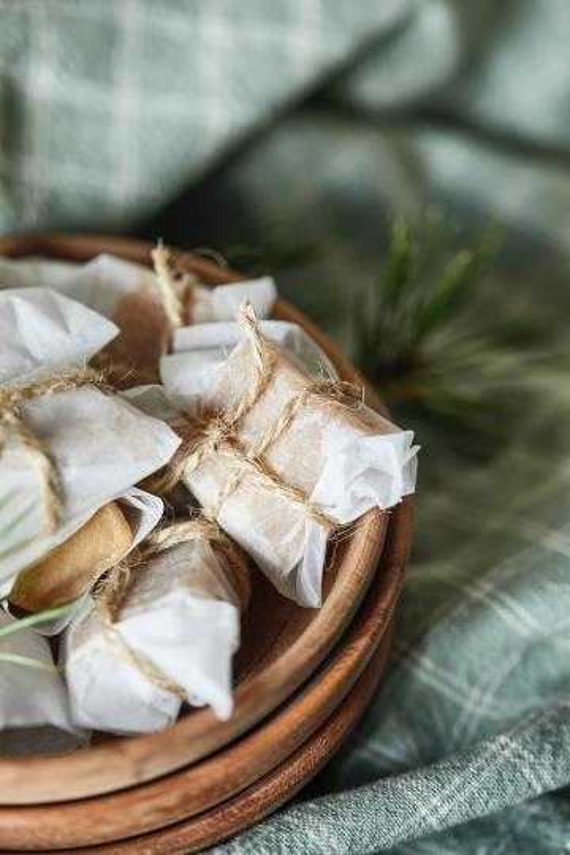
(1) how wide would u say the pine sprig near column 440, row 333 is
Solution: 0.055 metres
